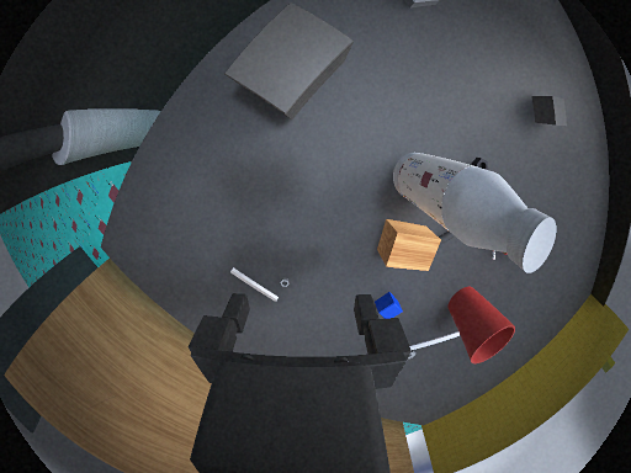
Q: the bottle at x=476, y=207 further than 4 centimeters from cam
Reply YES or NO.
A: YES
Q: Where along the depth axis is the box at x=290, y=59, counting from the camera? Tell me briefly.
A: Depth: 12.1 centimeters.
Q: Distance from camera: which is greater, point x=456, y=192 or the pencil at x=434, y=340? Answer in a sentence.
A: The pencil at x=434, y=340 is farther.
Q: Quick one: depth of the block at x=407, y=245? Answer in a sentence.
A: The camera is 20.5 centimeters from the block at x=407, y=245.
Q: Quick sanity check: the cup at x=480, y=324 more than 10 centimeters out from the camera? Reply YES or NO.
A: YES
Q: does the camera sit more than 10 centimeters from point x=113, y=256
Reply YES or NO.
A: YES
